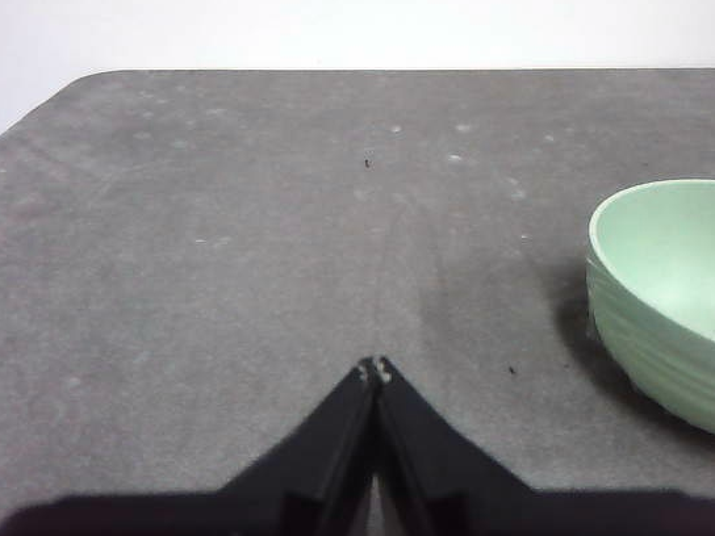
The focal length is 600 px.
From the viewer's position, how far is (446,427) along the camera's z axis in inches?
3.80

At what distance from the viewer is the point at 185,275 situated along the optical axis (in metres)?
0.371

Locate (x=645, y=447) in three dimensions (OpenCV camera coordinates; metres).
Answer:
(0.125, 0.078, 0.259)

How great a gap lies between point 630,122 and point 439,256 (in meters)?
0.314

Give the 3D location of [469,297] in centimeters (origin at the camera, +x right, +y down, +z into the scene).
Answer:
(6.6, 1.7, 34.9)

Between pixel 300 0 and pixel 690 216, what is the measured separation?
0.537 m

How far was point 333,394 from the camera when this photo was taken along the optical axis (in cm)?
11.0

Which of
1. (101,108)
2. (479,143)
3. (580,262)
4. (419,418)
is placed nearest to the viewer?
(419,418)

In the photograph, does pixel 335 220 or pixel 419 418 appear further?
pixel 335 220

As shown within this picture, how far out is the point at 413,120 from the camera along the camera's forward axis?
587 millimetres

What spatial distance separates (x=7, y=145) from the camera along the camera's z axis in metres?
0.540

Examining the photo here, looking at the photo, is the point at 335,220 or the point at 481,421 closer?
the point at 481,421

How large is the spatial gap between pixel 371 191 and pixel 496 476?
391 mm

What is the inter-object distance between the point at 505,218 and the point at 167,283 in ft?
0.764

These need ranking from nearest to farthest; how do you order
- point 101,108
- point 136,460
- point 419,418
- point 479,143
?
point 419,418 < point 136,460 < point 479,143 < point 101,108

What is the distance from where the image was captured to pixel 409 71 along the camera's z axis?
0.726m

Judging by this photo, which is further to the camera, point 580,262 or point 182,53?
point 182,53

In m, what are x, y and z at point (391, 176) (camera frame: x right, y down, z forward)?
(0.027, -0.074, 0.482)

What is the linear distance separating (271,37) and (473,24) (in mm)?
243

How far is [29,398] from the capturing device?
11.38 inches

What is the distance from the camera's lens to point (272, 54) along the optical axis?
2.385 ft

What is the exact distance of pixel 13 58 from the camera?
72.5cm

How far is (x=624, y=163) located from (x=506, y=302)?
23.2 cm
